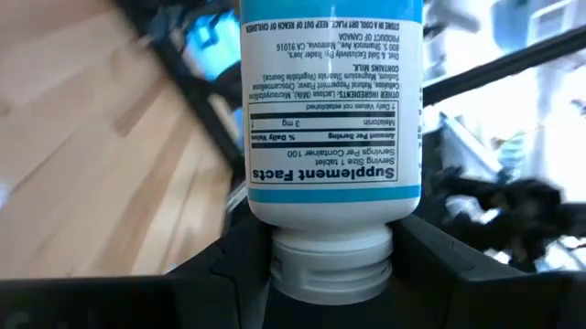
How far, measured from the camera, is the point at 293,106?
0.073 meters

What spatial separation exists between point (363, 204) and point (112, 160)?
0.356m

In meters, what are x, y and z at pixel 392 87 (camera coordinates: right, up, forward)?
(0.024, 0.020, 0.074)

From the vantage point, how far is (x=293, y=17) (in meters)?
0.071

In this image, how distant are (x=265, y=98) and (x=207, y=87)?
0.528 metres

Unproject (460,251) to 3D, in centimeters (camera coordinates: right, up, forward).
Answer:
(3.8, -1.9, 6.8)

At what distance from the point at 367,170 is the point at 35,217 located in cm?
29.1

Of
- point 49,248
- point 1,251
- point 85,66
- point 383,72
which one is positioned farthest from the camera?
point 85,66

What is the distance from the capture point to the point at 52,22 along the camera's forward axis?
332 mm

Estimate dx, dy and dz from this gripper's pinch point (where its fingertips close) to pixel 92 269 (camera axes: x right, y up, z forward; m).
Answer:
(-0.201, -0.076, 0.164)

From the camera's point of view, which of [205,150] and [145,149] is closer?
[145,149]

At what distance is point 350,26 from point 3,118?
1.025ft

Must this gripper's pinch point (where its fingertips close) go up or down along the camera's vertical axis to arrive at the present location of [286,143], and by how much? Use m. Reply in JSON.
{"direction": "up", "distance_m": 0.025}

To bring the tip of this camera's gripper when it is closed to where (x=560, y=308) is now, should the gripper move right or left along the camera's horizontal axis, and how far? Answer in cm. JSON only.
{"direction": "right", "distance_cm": 2.4}

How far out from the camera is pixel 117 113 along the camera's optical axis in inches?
15.02

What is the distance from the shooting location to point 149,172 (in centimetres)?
40.1

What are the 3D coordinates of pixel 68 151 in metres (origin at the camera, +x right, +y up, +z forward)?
(-0.227, 0.016, 0.293)

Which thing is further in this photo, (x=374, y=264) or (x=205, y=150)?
(x=205, y=150)

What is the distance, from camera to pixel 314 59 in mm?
71

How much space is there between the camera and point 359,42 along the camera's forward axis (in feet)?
0.233

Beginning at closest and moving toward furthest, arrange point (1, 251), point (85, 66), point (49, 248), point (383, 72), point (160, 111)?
point (383, 72) → point (1, 251) → point (49, 248) → point (85, 66) → point (160, 111)

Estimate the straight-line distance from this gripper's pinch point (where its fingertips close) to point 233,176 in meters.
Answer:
0.578

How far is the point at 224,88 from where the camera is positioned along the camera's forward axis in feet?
1.843

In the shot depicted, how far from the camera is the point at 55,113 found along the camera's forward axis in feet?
0.966

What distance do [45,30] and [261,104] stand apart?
0.382m

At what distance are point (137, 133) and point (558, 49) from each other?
0.735m

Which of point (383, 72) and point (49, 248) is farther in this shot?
point (49, 248)
